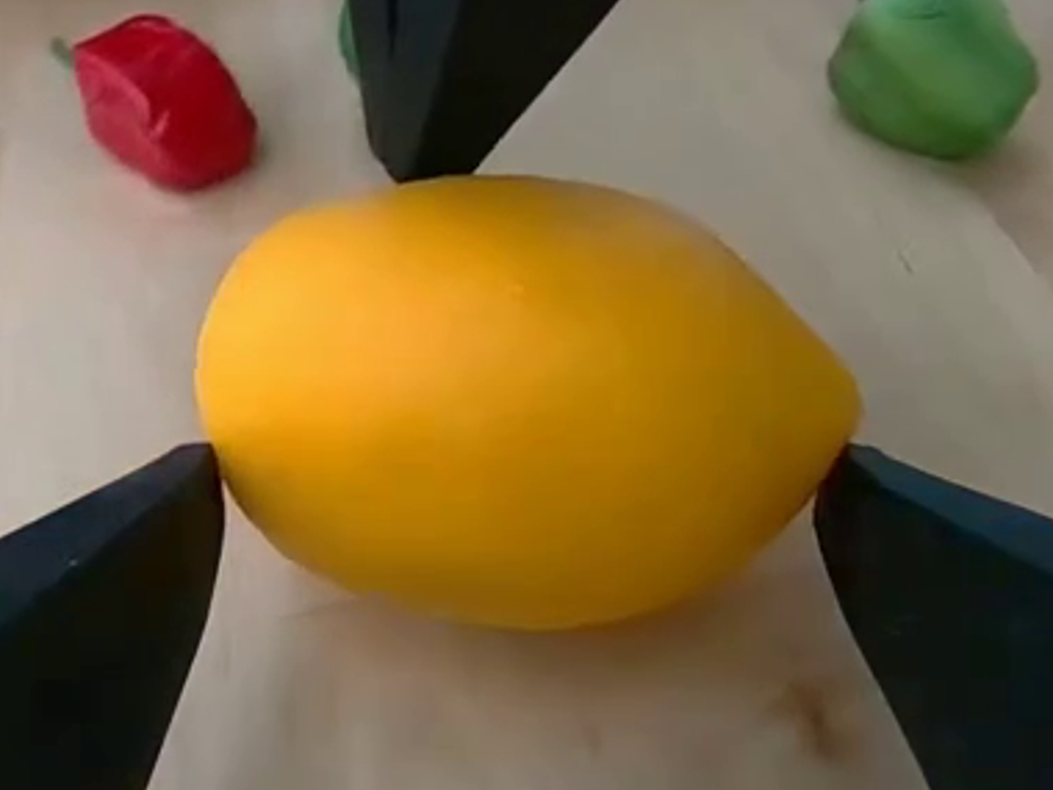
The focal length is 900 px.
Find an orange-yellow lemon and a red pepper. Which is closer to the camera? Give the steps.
Orange-yellow lemon: pixel (525, 400), depth: about 8.3 cm
Red pepper: pixel (164, 101), depth: about 16.3 cm
Compare the depths: 8.3 < 16.3
Answer: orange-yellow lemon
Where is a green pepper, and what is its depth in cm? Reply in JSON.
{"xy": [932, 59], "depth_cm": 15.8}
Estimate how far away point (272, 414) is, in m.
0.091
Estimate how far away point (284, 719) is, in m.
0.113
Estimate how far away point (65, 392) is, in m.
0.145
